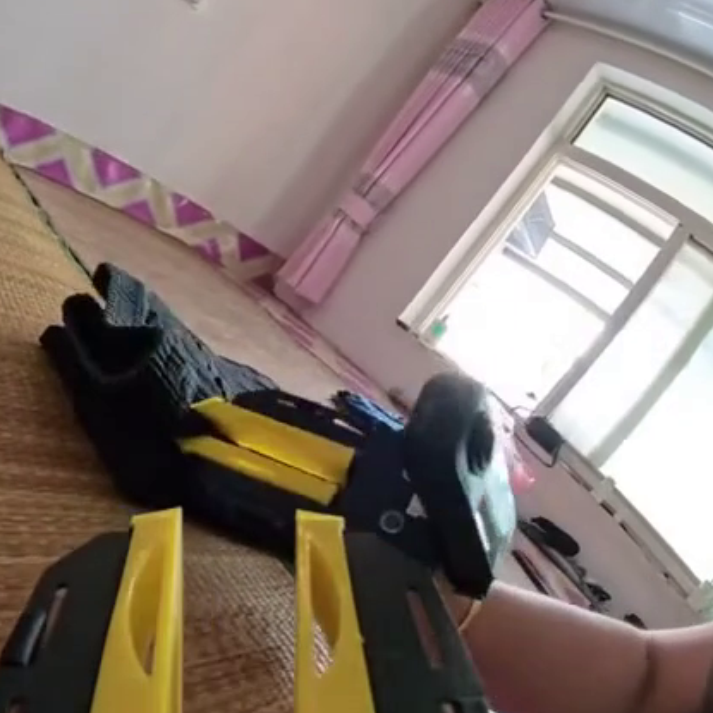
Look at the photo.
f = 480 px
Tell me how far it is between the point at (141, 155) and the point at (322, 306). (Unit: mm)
1378 millimeters
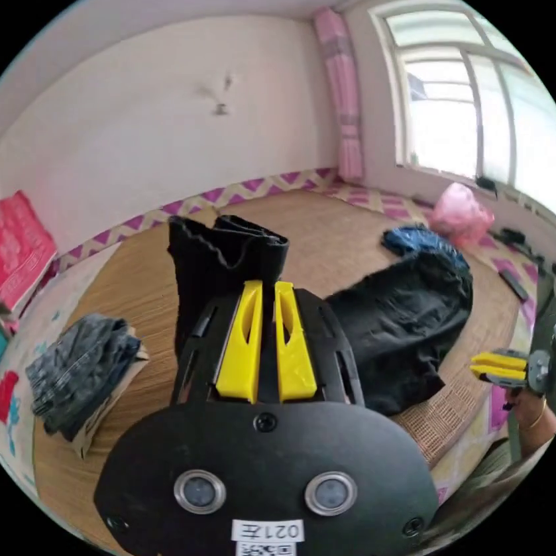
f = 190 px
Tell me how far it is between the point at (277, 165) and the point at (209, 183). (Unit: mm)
876 millimeters
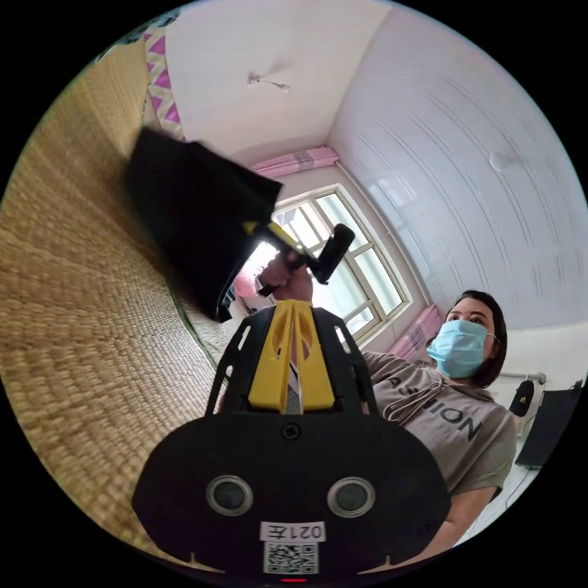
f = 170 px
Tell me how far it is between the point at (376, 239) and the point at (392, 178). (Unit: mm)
1122 millimeters
